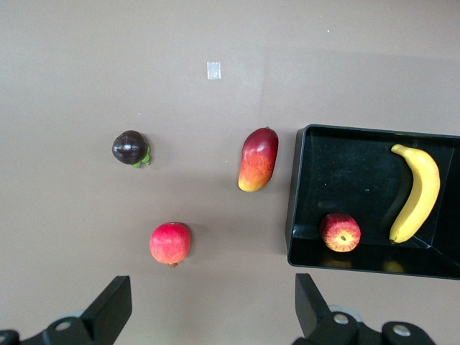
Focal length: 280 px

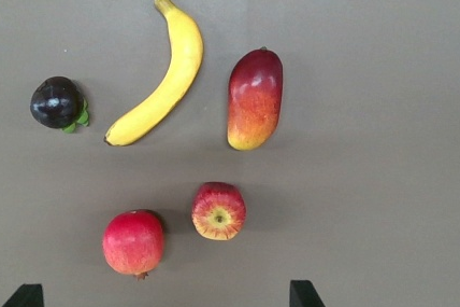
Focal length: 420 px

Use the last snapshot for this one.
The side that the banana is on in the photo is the left.
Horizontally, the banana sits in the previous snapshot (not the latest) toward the right.
